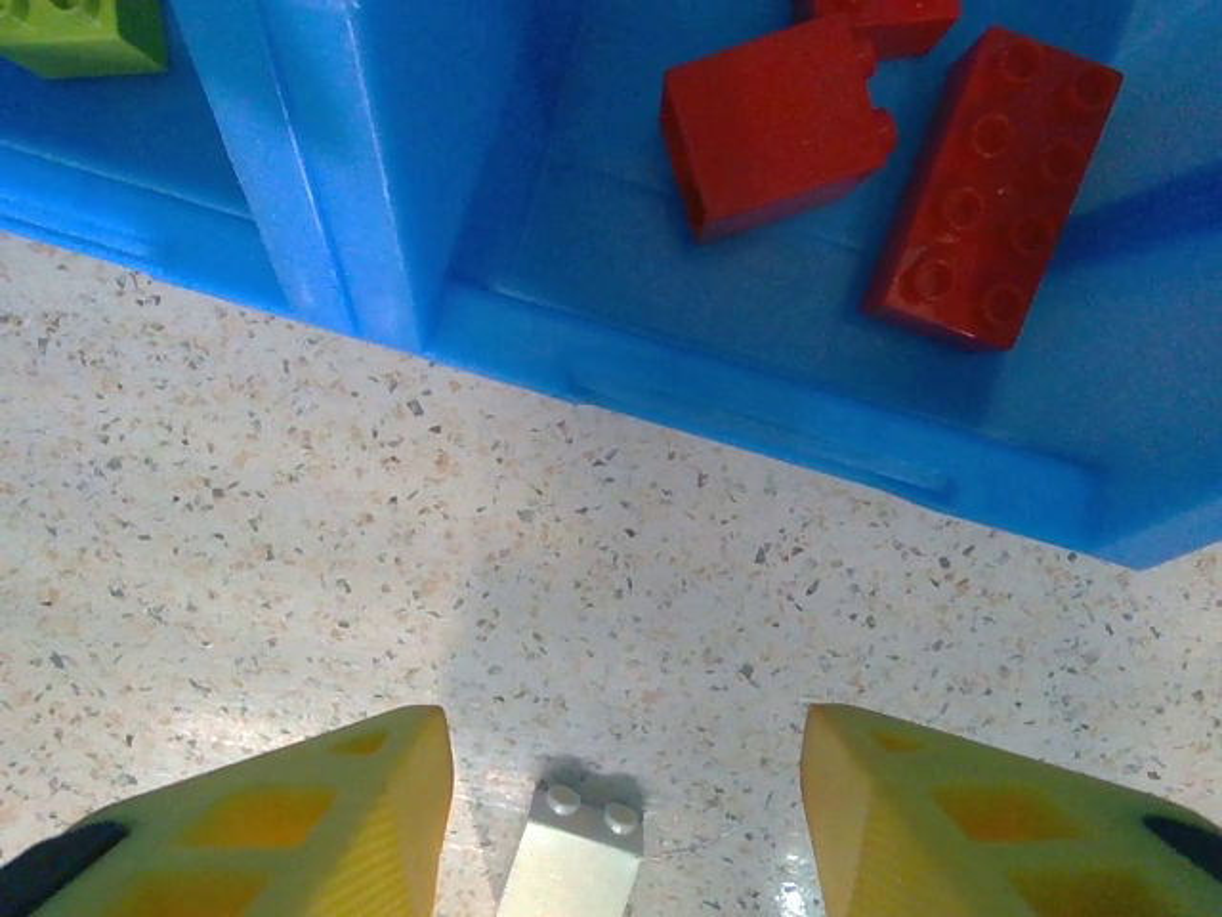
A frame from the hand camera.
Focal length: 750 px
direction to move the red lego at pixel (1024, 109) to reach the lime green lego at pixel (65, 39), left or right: left
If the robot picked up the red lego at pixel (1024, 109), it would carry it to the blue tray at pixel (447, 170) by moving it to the left in the frame.
